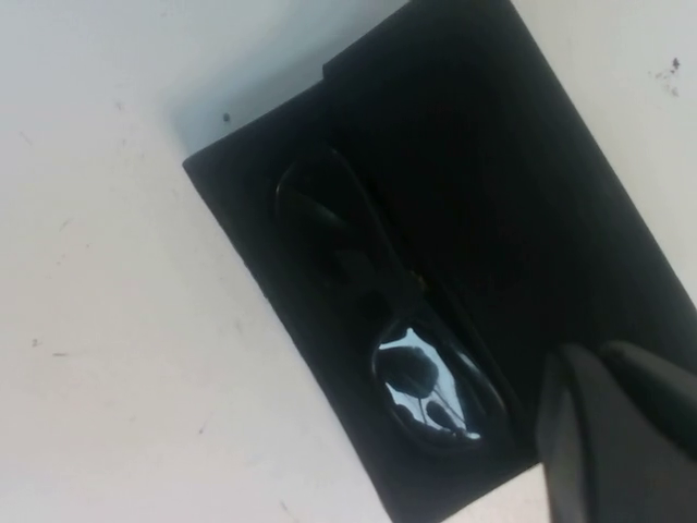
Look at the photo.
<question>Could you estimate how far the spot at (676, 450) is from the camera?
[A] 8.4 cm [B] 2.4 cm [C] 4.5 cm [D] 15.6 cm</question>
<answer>A</answer>
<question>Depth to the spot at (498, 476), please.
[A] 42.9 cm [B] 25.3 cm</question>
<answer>B</answer>
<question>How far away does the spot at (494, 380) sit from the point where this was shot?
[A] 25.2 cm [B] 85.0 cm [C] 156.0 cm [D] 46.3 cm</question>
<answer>A</answer>
